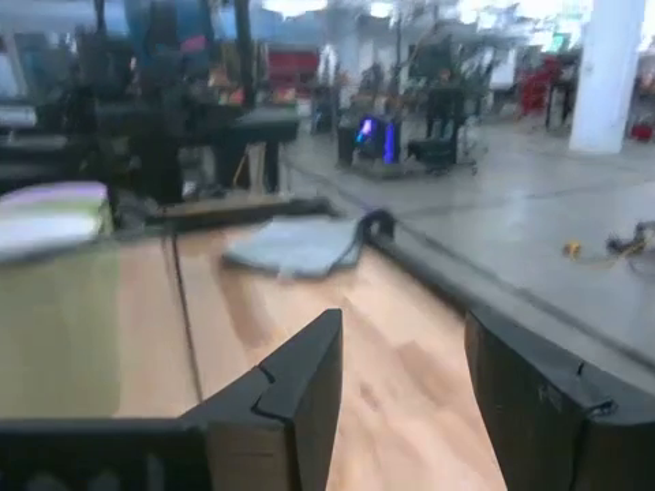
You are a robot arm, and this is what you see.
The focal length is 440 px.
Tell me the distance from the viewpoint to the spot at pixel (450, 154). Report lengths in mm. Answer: 4807 mm.
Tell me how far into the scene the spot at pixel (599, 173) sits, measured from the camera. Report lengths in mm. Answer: About 4568 mm.
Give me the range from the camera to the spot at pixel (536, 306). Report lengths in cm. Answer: It's 214.1 cm away.
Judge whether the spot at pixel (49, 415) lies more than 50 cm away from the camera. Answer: No.
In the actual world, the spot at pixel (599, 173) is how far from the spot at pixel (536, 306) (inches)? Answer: Somewhere around 128.7 in.
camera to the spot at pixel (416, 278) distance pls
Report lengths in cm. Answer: Roughly 55.2 cm.
